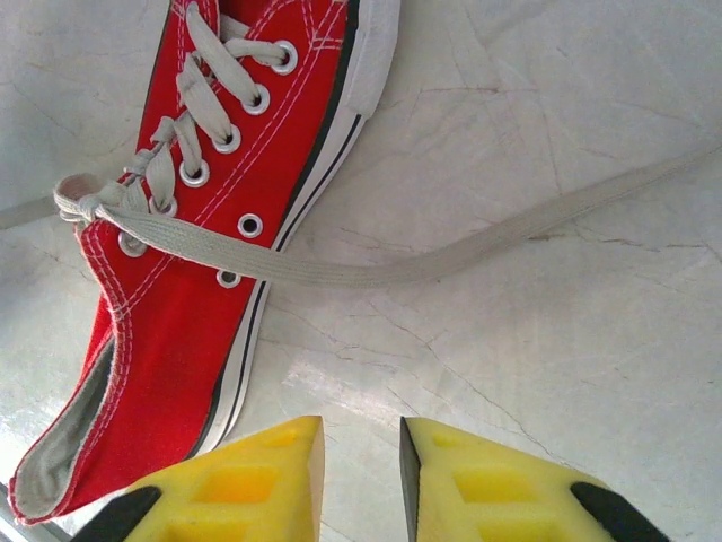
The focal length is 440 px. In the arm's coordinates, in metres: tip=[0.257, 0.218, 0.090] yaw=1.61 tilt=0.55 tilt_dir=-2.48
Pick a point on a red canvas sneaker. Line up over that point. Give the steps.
Red canvas sneaker: at (260, 107)
Where the gripper would land: (434, 361)
Error right in the picture: about -0.047 m
Error up in the picture: about 0.088 m
Picture right, in the arm's axes = (cos(yaw), sin(yaw)) = (cos(1.61), sin(1.61)) = (-0.039, 0.999)
Picture up, in the arm's axes = (-sin(yaw), cos(yaw)) = (-0.999, -0.039)
Move = error right * picture right + error up * picture up = -0.047 * (-0.039, 0.999) + 0.088 * (-0.999, -0.039) = (-0.086, -0.050) m
New position = tip + move = (0.257, 0.218) + (-0.086, -0.050) = (0.171, 0.168) m
Length of the move = sqrt((-0.086)^2 + (-0.050)^2) = 0.099 m
Lined up before moving (within 0.02 m)? 0.099 >= 0.02, so no
